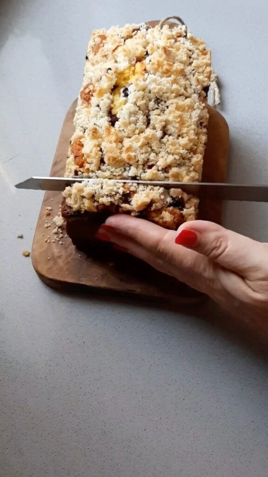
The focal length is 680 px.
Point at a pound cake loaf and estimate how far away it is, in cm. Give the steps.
Pixel: (138, 125)
Edge pixels: (75, 241), (159, 25)
Apparent size = √((159 - 75)² + (241 - 25)²) = 232 px
Actual size ≈ 19.9 cm
Distance = focal length × actual size / apparent size = 680 × 19.9 / 232 = 58.3 cm
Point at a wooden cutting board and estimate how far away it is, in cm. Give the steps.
Pixel: (117, 263)
Edge pixels: (49, 284), (228, 146)
Apparent size = √((228 - 49)² + (284 - 146)²) = 226 px
Actual size ≈ 21.3 cm
Distance = focal length × actual size / apparent size = 680 × 21.3 / 226 = 64.1 cm
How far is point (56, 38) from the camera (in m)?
0.792
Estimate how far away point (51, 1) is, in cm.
81.9
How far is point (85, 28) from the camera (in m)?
0.800
